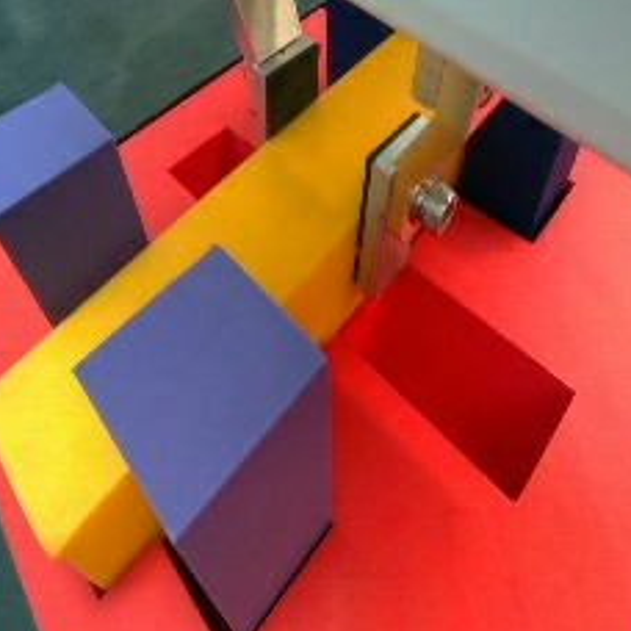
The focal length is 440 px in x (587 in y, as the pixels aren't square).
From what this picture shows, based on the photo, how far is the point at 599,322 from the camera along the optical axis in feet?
0.45

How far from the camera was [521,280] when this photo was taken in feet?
0.48

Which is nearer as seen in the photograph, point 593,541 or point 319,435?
point 319,435

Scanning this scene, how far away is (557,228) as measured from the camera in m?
0.16

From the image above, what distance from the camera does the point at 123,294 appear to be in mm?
108

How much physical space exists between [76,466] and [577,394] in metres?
0.13

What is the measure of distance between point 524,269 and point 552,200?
0.099ft

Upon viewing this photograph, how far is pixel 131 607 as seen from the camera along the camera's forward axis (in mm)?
102

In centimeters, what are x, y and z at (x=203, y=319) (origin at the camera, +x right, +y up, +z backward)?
(-2.0, -0.1, -7.6)

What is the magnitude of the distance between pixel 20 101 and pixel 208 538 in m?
0.29

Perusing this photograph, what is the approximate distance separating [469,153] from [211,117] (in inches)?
4.80

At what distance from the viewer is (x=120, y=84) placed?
294 mm

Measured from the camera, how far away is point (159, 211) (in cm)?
17.7

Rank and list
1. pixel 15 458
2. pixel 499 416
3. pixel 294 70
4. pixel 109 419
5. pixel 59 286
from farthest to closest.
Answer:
pixel 499 416
pixel 294 70
pixel 59 286
pixel 15 458
pixel 109 419

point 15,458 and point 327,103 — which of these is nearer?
point 15,458

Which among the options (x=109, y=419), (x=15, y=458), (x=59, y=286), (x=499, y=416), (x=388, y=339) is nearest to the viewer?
(x=109, y=419)

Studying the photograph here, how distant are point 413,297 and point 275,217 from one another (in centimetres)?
6.2

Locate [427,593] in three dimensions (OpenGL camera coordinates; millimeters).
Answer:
(26, -49, -102)

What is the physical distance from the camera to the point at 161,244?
0.380 feet

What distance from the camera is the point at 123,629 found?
9.9 centimetres

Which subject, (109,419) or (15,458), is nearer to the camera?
(109,419)

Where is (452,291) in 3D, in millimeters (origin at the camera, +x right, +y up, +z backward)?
(46, 6, -147)

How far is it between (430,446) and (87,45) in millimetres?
298
